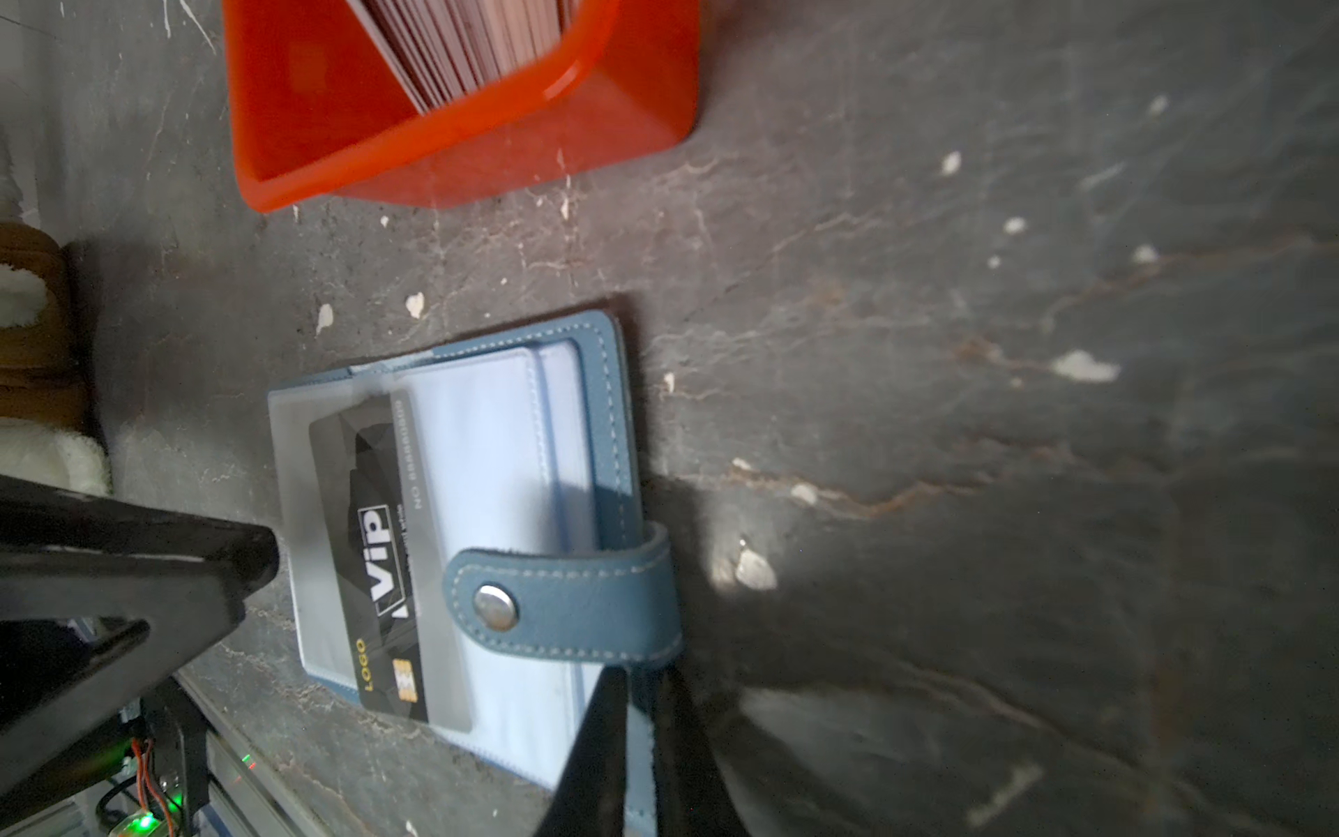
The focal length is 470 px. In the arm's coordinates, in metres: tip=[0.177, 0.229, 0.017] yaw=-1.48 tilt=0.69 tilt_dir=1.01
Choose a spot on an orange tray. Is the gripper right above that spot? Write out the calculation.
Orange tray: at (602, 102)
Spot straight below the gripper: (636, 687)
Offset right in the image ~ 0.008 m, ignoring height (the point only appears left of the landing spot because of the viewpoint)
Offset up in the image ~ 0.094 m
Image right, in the arm's axes = (cos(yaw), sin(yaw)) = (cos(-1.48), sin(-1.48)) = (0.091, -0.996)
Image up, in the arm's axes = (-sin(yaw), cos(yaw)) = (0.996, 0.091)
Move = offset right * image right + offset up * image up = 0.008 * (0.091, -0.996) + 0.094 * (0.996, 0.091) = (0.094, 0.001) m
New position = tip + move = (0.177, 0.229) + (0.094, 0.001) = (0.271, 0.230) m
Length of the move = sqrt(0.094**2 + 0.001**2) = 0.094 m
Lined up (within 0.02 m)? 0.094 >= 0.02, so no
